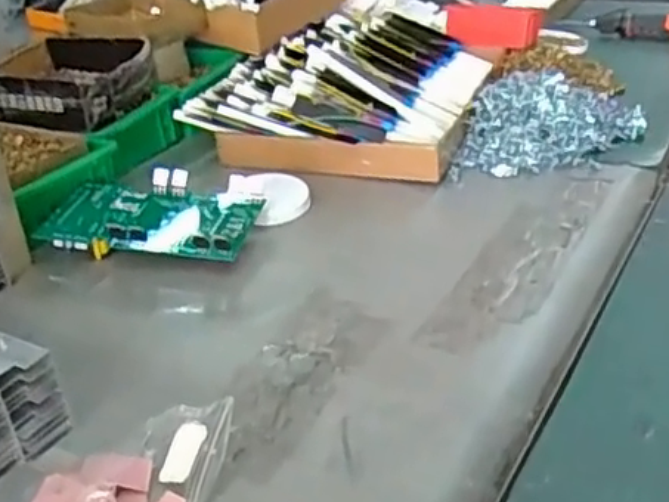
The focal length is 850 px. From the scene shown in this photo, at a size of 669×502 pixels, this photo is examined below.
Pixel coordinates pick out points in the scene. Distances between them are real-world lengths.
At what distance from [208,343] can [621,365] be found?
1.252ft

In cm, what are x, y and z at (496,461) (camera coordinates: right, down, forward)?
(12.1, 15.7, 62.4)

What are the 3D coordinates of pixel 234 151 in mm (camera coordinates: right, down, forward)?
(-135, -133, 1165)

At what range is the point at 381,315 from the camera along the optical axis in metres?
0.812

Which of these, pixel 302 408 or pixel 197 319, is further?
pixel 197 319

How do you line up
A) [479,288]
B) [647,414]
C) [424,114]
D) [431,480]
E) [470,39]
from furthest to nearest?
1. [470,39]
2. [424,114]
3. [479,288]
4. [647,414]
5. [431,480]

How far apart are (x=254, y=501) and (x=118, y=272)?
1.341 feet

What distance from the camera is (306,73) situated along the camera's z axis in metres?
1.215

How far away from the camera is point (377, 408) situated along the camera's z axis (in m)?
0.684

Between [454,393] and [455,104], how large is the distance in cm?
64.6

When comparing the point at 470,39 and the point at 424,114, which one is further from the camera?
the point at 470,39

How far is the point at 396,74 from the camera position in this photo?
1284 mm

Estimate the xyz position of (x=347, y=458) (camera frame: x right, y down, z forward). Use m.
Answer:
(0.010, 0.157, 0.634)

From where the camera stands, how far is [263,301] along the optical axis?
2.869 ft

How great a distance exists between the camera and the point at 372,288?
0.864 meters

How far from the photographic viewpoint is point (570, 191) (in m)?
1.036

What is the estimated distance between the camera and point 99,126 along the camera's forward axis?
1139mm

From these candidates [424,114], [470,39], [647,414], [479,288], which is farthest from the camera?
[470,39]

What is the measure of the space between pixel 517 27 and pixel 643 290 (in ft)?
2.438

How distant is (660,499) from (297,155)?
2.196 ft

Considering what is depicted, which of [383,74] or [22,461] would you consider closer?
[22,461]

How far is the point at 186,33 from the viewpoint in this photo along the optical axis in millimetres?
1436
